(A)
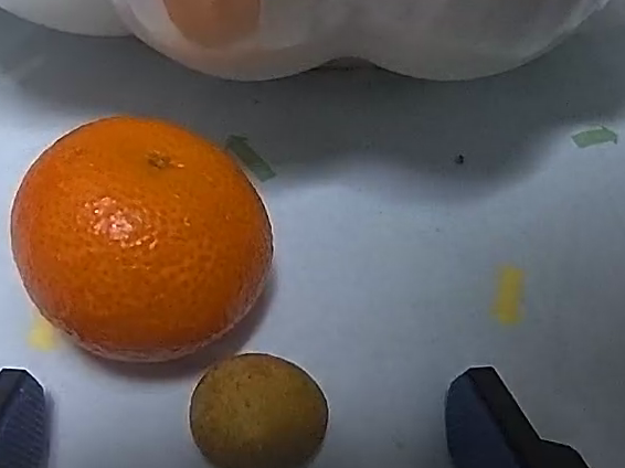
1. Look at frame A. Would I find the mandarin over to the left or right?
left
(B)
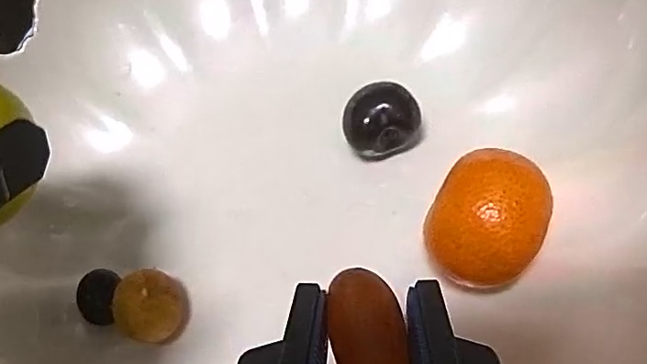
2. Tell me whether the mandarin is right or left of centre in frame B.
right
